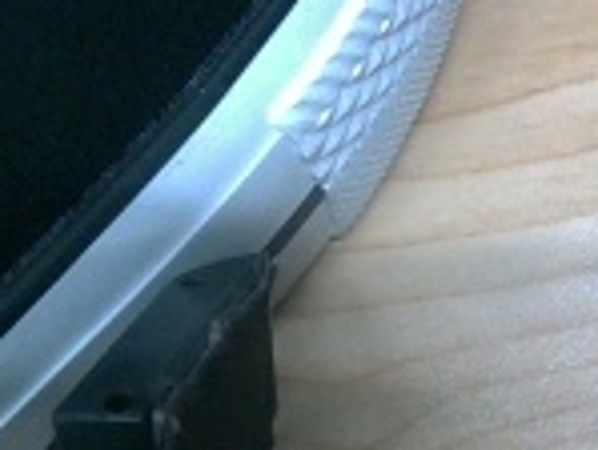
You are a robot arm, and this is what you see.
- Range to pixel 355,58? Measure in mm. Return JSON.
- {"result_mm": 105}
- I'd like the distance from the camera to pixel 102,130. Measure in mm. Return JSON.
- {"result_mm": 91}
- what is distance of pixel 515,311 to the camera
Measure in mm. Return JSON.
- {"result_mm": 111}
